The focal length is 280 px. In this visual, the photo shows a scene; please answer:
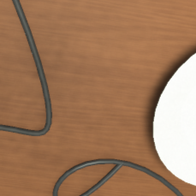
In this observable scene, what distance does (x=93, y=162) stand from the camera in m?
0.351

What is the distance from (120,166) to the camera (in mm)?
360

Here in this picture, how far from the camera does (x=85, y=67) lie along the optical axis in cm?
32.3

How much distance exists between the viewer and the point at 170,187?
384mm

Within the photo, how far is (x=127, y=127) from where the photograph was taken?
0.354 m

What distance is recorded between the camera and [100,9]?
31.0cm

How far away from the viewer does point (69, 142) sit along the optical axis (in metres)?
0.343
